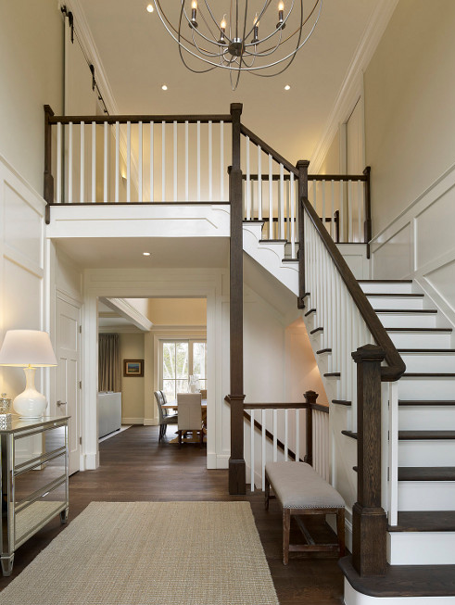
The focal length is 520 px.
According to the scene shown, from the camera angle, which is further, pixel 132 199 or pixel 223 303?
pixel 132 199

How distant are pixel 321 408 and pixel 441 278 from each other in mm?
1457

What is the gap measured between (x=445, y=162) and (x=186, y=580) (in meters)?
3.47

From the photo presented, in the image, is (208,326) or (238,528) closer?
(238,528)

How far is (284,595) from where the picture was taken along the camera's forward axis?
265cm

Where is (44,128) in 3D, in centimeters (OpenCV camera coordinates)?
(-173, -165, 499)

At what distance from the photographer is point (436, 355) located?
12.3ft

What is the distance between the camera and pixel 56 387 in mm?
5383

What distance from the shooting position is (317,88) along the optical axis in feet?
23.9

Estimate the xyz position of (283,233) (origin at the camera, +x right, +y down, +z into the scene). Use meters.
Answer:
(0.55, -0.68, 5.13)

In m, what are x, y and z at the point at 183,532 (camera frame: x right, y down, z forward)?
(-0.31, 1.59, 3.65)

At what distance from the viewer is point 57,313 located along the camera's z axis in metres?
5.48

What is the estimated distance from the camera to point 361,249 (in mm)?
6026

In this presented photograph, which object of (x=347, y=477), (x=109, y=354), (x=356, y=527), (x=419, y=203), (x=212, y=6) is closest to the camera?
(x=356, y=527)

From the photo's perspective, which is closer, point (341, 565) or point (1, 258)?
point (341, 565)

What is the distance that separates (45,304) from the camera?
16.5 ft

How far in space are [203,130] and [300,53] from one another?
2.39 m

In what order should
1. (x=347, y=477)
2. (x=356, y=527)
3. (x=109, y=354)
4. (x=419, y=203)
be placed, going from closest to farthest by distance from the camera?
(x=356, y=527), (x=347, y=477), (x=419, y=203), (x=109, y=354)

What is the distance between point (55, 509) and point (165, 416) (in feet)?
21.1

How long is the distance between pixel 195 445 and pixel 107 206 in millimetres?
5254

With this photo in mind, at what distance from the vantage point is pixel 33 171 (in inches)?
186

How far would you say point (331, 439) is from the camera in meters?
3.82

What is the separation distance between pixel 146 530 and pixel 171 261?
336 centimetres
